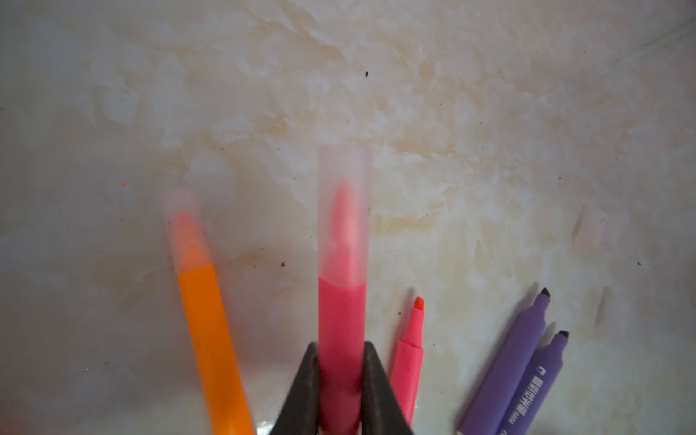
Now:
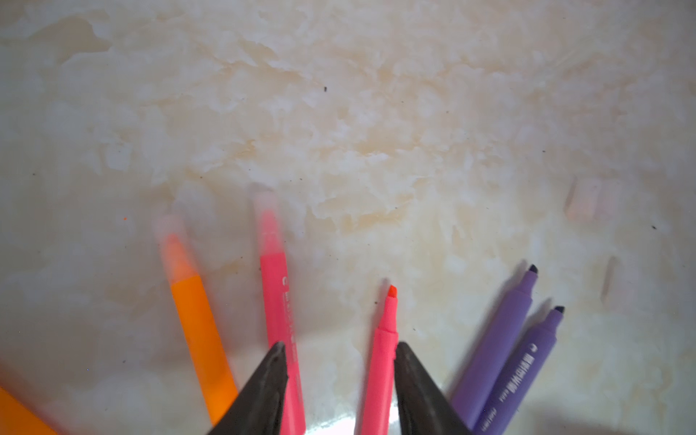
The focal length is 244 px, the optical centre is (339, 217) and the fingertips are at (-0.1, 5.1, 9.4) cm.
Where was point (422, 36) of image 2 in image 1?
[464, 40]
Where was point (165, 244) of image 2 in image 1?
[176, 224]
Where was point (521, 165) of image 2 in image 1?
[540, 188]
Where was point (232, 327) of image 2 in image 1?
[245, 330]
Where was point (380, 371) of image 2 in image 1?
[403, 387]
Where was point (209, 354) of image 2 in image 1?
[221, 363]
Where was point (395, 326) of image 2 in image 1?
[420, 341]
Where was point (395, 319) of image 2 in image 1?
[421, 334]
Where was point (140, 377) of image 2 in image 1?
[130, 385]
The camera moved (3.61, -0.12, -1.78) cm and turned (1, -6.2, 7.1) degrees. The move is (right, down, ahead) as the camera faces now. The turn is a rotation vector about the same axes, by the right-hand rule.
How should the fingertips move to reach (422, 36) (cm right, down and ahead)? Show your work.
In image 1: (464, 40)
Lens distortion: small
Corrected for the turn = (464, 40) rotated by (-1, 6.2, -7.1) degrees = (473, 20)
Shift in x = 473 − 422 = 51 px
Pixels from centre = 473 − 339 = 134 px
Depth = (focal length × move right − pixels from centre × move ahead) / shift = (244 × 3.61 − 134 × (-1.78)) / 51 = (880.84 − (-238.52)) / 51 = 1119.36 / 51 = 21.9 cm
Right of the camera ≈ 7.6 cm
Down from the camera ≈ -15.1 cm
Offset = (right, down, depth) − fingertips = (7.6, -15.1, 21.9) − (-0.1, 5.1, 9.4) = (7.7, -20.2, 12.5) cm
Is that point where the fingertips would close? no
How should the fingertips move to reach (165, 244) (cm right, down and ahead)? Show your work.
In image 1: (176, 224)
Lens distortion: small
Corrected for the turn = (176, 224) rotated by (-1, 6.2, -7.1) degrees = (214, 245)
Shift in x = 214 − 165 = 49 px
Pixels from centre = 214 − 339 = -125 px
Depth = (focal length × move right − pixels from centre × move ahead) / shift = (244 × 3.61 − (-125) × (-1.78)) / 49 = (880.84 − 222.5) / 49 = 658.34 / 49 = 13.4 cm
Right of the camera = (x − centre x) × depth / focal length = (165 − 339) × 13.4 / 244 = -9.6 cm
Down from the camera = (y − centre y) × depth / focal length = (244 − 217) × 13.4 / 244 = 1.5 cm
Offset = (right, down, depth) − fingertips = (-9.6, 1.5, 13.4) − (-0.1, 5.1, 9.4) = (-9.5, -3.6, 4.0) cm
Is that point where the fingertips would close? no
